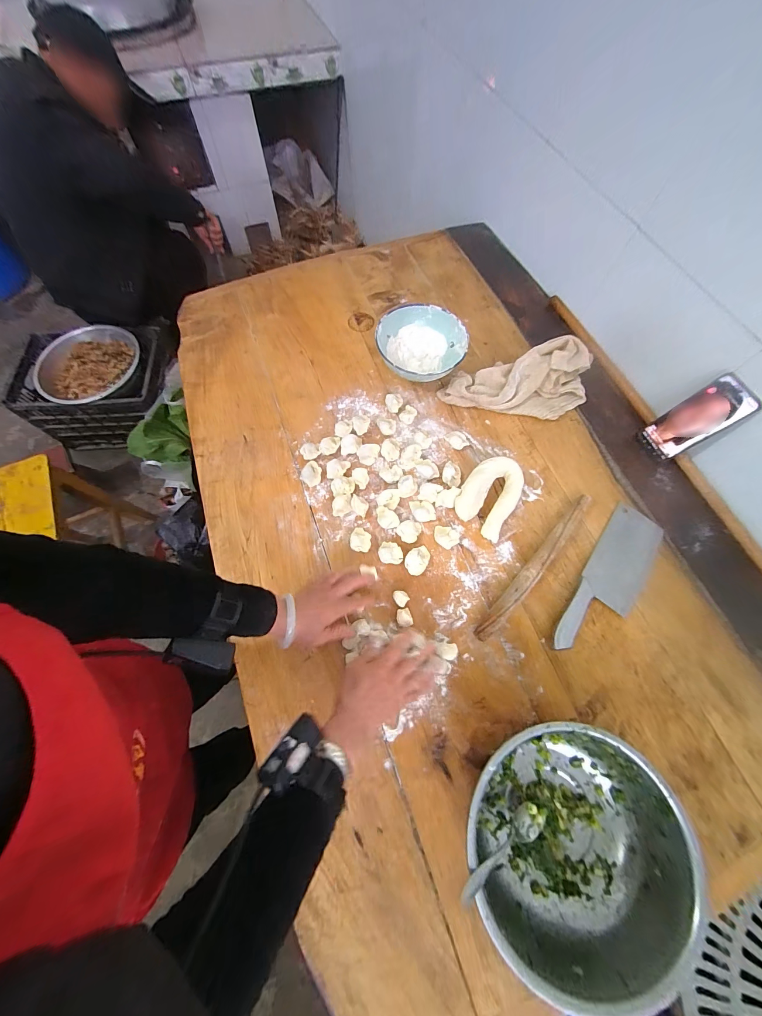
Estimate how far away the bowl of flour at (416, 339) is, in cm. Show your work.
Endpoints: (375, 343), (469, 343)
True size ≈ 19.1 cm
Size in pixels = 469 − 375 = 94 px
Focal length ≈ 340 px
Depth = focal length × true size / size in pixels = 340 × 19.1 / 94 = 69.1 cm
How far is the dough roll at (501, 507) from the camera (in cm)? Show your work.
Endpoints: (518, 464), (481, 534)
True size ≈ 13.9 cm
Size in pixels = √((518 − 481)² + (534 − 464)²) = 79 px
Depth = focal length × true size / size in pixels = 340 × 13.9 / 79 = 59.8 cm
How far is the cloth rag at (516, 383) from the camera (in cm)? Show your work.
Endpoints: (440, 400), (587, 348)
True size ≈ 31.2 cm
Size in pixels = √((587 − 440)² + (400 − 348)²) = 156 px
Depth = focal length × true size / size in pixels = 340 × 31.2 / 156 = 68.0 cm
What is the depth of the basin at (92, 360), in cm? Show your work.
Endpoints: (32, 383), (140, 348)
True size ≈ 40.6 cm
Size in pixels = √((140 − 32)² + (383 − 348)²) = 114 px
Depth = focal length × true size / size in pixels = 340 × 40.6 / 114 = 121.1 cm
